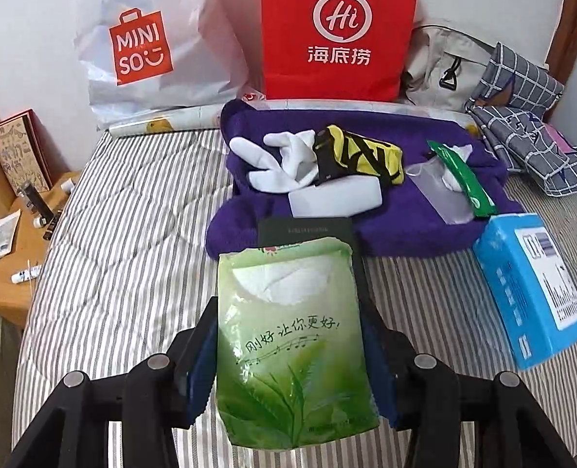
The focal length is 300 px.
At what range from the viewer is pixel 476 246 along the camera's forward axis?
11.31 inches

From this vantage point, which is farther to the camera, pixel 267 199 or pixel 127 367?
pixel 267 199

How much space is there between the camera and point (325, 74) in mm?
415

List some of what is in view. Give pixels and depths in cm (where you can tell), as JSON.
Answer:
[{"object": "white plastic bag", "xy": [159, 17], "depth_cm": 27.3}, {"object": "beige bag", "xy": [441, 60], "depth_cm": 40.4}, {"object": "red paper bag", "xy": [338, 21], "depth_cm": 34.3}, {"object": "nightstand", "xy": [6, 272]}, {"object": "book", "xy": [20, 155]}, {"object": "striped cover", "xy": [125, 231], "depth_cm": 30.1}]

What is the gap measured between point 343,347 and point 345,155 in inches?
10.53

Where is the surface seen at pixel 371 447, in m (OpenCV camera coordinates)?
(0.065, 0.168, 0.184)

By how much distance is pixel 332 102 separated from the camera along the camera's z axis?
1.299ft

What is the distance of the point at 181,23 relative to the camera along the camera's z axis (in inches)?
11.18

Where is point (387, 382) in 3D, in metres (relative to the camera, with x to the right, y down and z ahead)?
(0.027, 0.041, 0.073)

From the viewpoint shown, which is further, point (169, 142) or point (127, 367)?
point (169, 142)

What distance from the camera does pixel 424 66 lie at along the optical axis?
0.42m

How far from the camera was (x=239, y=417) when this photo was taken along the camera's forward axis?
0.09 m

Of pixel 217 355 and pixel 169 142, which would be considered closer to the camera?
pixel 217 355

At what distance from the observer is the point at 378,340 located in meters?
0.09

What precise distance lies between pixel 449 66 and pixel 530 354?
0.46 metres

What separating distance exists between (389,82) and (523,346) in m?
0.43

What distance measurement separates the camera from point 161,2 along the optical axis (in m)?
0.26

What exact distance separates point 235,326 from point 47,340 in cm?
26.6
